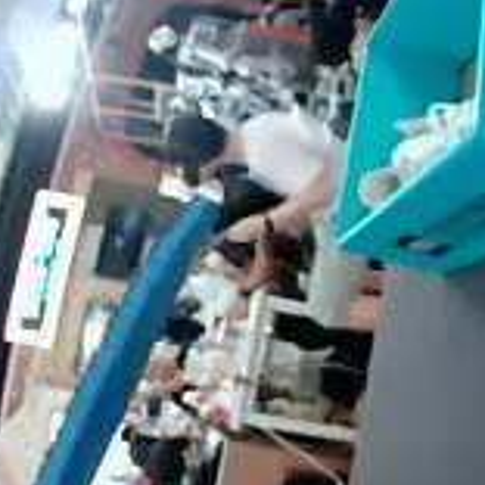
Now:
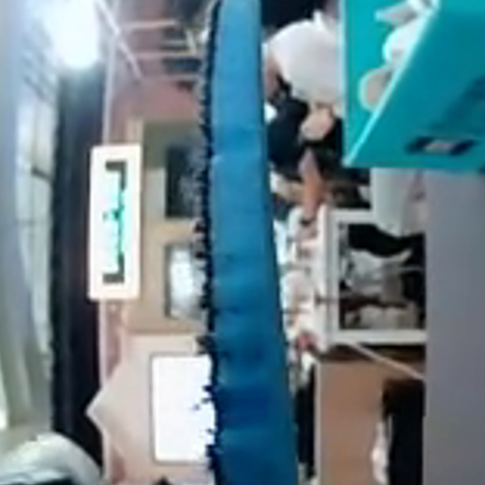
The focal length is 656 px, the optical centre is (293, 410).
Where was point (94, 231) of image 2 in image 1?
[22, 273]
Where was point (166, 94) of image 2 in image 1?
[121, 153]
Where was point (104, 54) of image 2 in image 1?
[71, 99]
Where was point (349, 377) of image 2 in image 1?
[254, 460]
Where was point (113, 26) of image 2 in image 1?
[87, 73]
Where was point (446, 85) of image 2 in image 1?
[452, 196]
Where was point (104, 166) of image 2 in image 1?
[45, 211]
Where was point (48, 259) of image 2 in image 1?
out of view
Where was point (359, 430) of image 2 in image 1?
out of view
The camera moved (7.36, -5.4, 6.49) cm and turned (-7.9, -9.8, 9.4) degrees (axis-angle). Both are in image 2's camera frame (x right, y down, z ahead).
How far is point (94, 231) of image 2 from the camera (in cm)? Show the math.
Same point in image 1: (22, 273)
Lens distortion: too large to triangulate
Estimated depth ≈ 677.6 cm
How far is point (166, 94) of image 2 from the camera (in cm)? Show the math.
Same point in image 1: (121, 153)
Lens distortion: too large to triangulate
Estimated depth ≈ 636.9 cm
